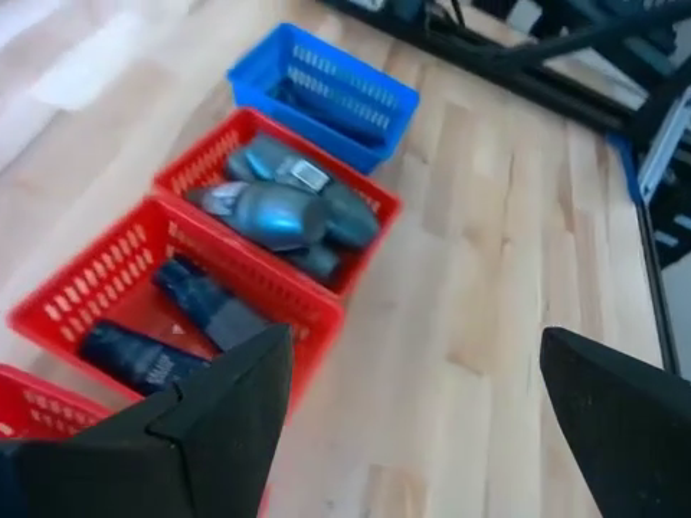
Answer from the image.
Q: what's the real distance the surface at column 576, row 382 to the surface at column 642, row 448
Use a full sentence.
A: The distance separating the surface at column 576, row 382 and the surface at column 642, row 448 is roughly 2.0 cm.
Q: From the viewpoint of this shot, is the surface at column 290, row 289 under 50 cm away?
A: Yep.
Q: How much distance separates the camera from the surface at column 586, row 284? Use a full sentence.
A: The estimated depth of the surface at column 586, row 284 from the camera is 55.3 cm.
